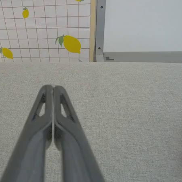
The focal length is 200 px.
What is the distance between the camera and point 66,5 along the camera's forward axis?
2.428 feet

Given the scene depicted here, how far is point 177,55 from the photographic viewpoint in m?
1.043

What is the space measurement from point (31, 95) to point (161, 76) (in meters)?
0.236

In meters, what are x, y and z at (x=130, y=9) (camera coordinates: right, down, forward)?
(0.176, -0.363, 0.912)

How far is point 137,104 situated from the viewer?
31.7 centimetres

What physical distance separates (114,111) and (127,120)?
0.021m

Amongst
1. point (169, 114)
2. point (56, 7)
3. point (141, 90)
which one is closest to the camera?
point (169, 114)

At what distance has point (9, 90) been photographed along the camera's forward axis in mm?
321

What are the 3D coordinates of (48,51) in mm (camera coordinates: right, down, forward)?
(-182, -174, 853)

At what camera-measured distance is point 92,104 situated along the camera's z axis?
307 millimetres

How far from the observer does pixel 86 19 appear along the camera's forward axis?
0.772 metres

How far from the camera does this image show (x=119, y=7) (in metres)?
0.907

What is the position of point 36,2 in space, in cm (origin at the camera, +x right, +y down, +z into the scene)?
(-20.7, -34.8, 73.0)

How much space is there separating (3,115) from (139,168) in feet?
0.603

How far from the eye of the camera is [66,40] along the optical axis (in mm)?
821

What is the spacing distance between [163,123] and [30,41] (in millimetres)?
689

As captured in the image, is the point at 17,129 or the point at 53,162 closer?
the point at 53,162

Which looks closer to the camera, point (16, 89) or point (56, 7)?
point (16, 89)

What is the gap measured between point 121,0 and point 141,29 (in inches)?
6.56

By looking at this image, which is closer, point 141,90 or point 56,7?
point 141,90

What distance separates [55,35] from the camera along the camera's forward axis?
0.809 meters

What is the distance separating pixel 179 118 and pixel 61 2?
0.615 metres

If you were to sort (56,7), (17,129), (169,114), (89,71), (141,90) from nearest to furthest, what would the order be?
(17,129) → (169,114) → (141,90) → (89,71) → (56,7)
